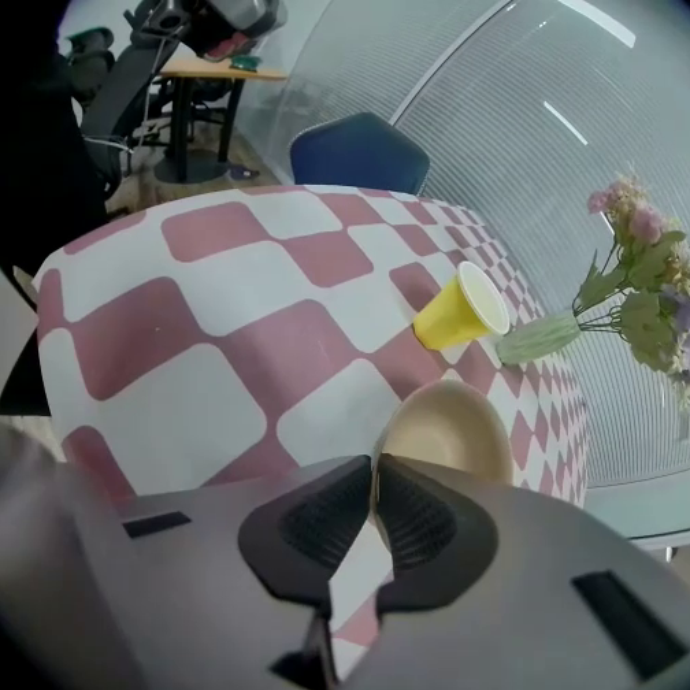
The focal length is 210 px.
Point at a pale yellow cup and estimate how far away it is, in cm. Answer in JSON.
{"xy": [468, 310], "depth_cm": 16.0}
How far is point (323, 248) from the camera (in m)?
0.197
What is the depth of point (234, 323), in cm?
13.1
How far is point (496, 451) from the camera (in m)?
0.138
